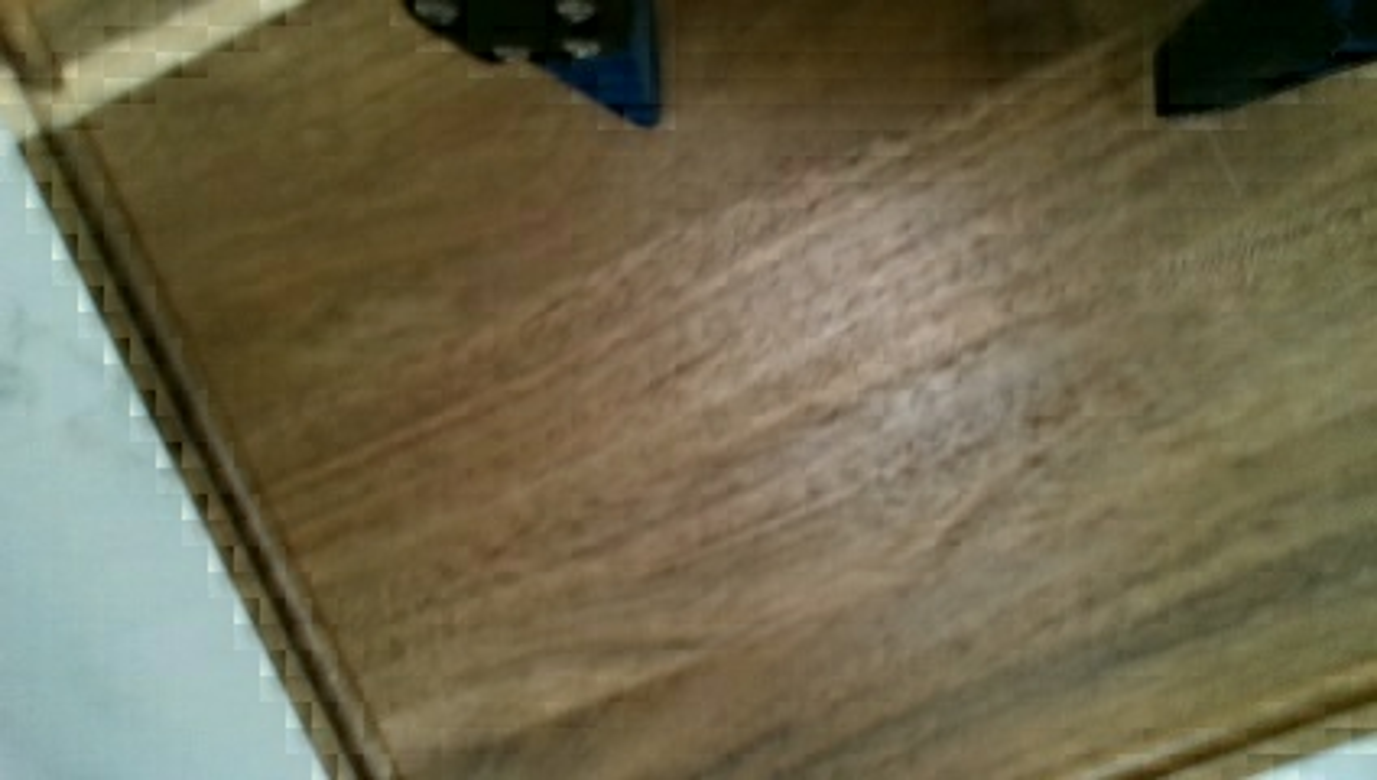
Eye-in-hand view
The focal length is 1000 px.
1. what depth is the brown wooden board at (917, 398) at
20.7 centimetres
